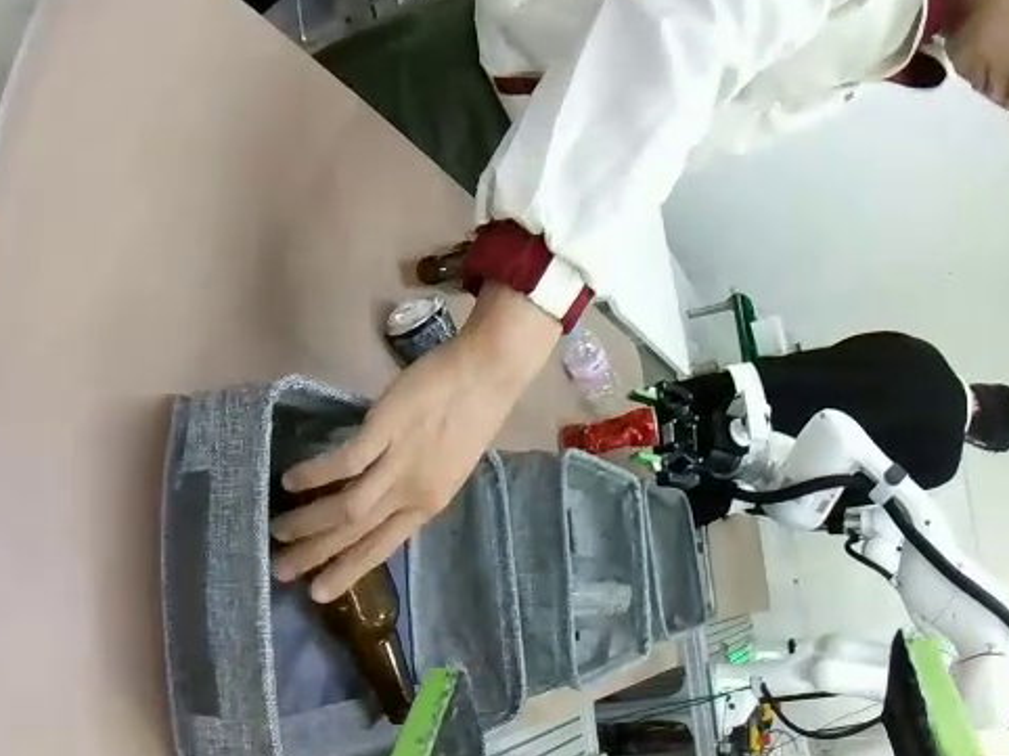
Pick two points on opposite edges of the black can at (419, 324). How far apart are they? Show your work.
Actual size ≈ 5.6 cm
Endpoints: (389, 344), (446, 308)
Size in the image = √((446 - 389)² + (344 - 308)²) = 67 px
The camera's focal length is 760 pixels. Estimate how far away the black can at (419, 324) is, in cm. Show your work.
Depth = focal length × actual size / size in the image = 760 × 5.6 / 67 = 63.5 cm
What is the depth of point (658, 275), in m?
1.716
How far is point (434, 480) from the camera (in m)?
0.442
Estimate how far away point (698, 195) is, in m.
2.956
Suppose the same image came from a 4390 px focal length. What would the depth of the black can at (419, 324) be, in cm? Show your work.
Depth = focal length × actual size / size in the image = 4390 × 5.6 / 67 = 366.9 cm
